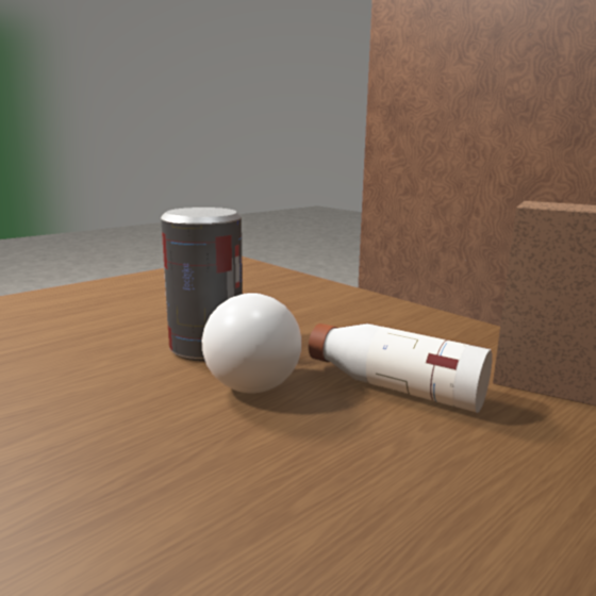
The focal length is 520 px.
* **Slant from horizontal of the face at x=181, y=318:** 90°
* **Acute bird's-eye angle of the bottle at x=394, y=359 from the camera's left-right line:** 32°
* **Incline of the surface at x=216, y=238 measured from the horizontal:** 90°
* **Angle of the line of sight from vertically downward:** 73°
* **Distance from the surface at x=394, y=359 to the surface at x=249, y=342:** 4.1 inches
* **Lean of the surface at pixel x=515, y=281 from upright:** 0°
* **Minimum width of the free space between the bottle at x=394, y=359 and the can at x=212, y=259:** 2.7 inches
